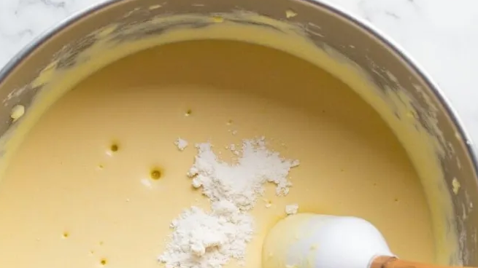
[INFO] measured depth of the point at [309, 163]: 46.8 centimetres
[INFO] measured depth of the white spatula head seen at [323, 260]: 43.0 centimetres
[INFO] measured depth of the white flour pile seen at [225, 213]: 46.2 centimetres
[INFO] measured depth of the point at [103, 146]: 46.2 centimetres
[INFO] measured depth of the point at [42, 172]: 45.9 centimetres
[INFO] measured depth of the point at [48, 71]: 43.9 centimetres
